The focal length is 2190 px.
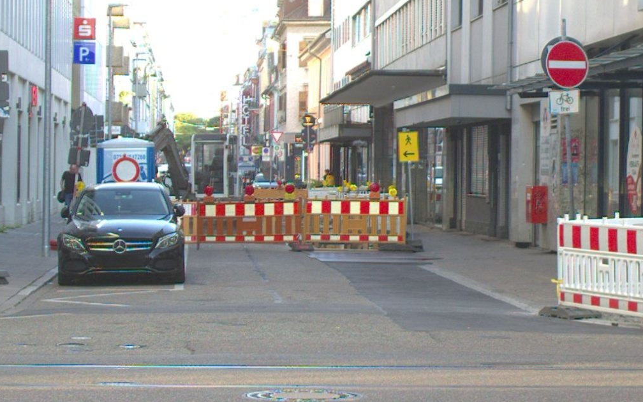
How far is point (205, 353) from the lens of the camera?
1947cm

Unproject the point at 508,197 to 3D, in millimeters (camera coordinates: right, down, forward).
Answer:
(4302, -84, 50240)

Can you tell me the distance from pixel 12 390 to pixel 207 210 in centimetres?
2981

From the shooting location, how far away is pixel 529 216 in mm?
46602

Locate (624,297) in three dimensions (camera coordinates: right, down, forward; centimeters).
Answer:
(329, 103, 2371)

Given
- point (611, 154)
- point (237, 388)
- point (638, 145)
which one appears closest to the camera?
point (237, 388)

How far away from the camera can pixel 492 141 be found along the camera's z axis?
2124 inches

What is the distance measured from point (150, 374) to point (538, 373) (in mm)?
3075

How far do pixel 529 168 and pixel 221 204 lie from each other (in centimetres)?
659

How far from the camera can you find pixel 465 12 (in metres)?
60.1

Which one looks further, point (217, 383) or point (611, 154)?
point (611, 154)

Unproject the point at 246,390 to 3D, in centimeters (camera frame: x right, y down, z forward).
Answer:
(-55, 139, 1610)

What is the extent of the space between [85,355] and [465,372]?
366 centimetres

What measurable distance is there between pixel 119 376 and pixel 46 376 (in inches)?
22.5

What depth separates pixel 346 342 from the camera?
20.9 meters

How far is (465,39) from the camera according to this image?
59.9 meters

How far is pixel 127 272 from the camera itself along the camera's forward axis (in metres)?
30.5

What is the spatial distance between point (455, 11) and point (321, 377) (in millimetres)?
45975

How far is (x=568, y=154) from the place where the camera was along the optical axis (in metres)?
41.1

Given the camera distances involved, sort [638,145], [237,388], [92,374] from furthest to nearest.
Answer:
[638,145] → [92,374] → [237,388]

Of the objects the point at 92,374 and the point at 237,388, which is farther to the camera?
the point at 92,374

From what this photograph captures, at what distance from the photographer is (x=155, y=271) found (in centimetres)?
3026
